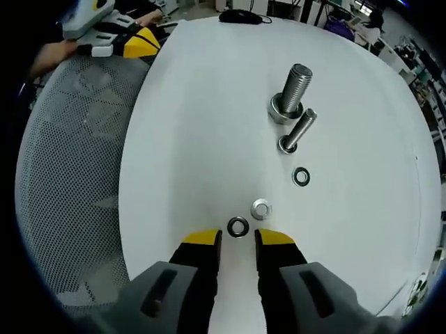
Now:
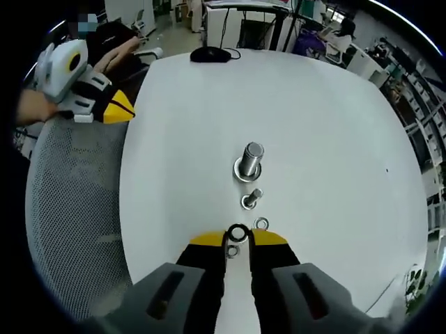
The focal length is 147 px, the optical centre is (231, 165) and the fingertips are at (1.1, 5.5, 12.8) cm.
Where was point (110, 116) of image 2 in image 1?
[132, 46]
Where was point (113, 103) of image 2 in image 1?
[137, 36]
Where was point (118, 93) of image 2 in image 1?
[144, 29]
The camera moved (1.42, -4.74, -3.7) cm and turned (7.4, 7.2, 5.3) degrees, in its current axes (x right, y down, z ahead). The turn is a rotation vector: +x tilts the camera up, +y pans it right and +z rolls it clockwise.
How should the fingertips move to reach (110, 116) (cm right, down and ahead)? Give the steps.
In image 1: (132, 46)
Lens distortion: too large to triangulate
Depth ≈ 13.9 cm
Right of the camera ≈ -16.3 cm
Down from the camera ≈ -6.5 cm
Offset = (right, down, depth) − fingertips = (-16.3, -6.5, 13.9) − (1.1, 5.5, 12.8) = (-17.4, -12.0, 1.1) cm
If I closed now, would that point be between the fingertips? no
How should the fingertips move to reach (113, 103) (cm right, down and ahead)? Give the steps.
In image 1: (137, 36)
Lens distortion: too large to triangulate
Depth ≈ 13.9 cm
Right of the camera ≈ -16.3 cm
Down from the camera ≈ -8.5 cm
Offset = (right, down, depth) − fingertips = (-16.3, -8.5, 13.9) − (1.1, 5.5, 12.8) = (-17.4, -14.0, 1.1) cm
If I closed now, would that point be between the fingertips? no
